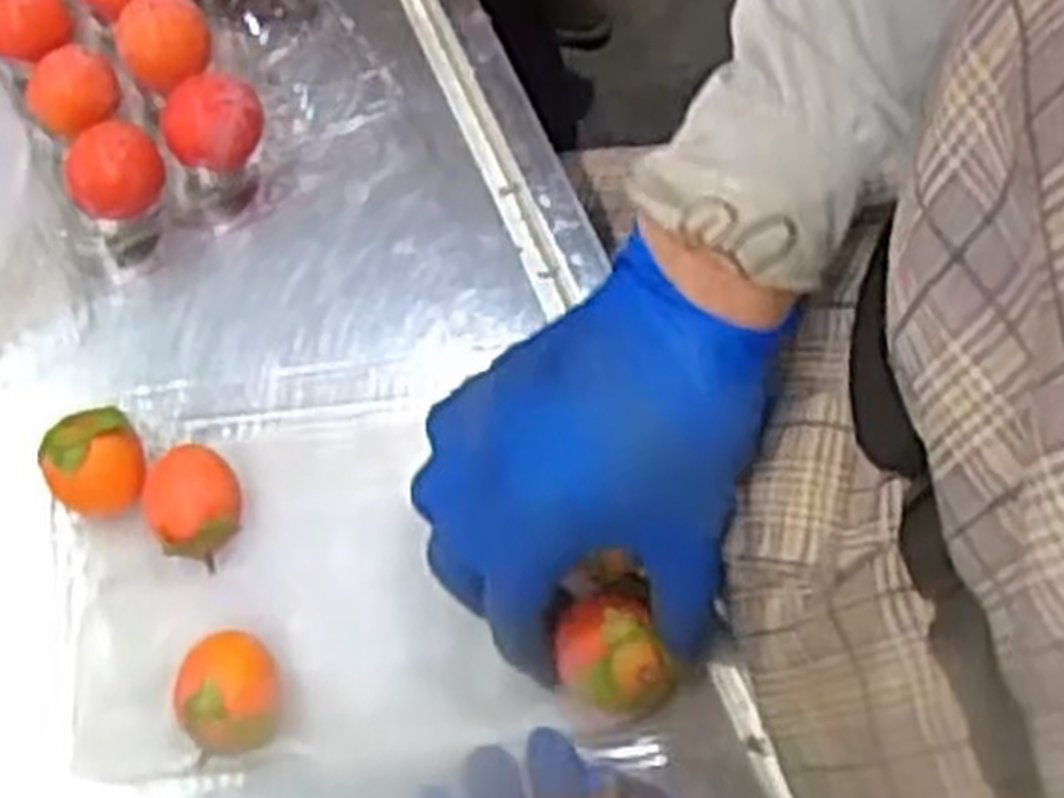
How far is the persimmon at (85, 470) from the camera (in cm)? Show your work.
Edges: (94, 408), (93, 521)
True size ≈ 4.1 cm
Size in pixels = sqrt((94 - 93)^2 + (521 - 408)^2) = 113 px
Focal length ≈ 1440 px
Depth = focal length * true size / size in pixels = 1440 * 4.1 / 113 = 52.2 cm
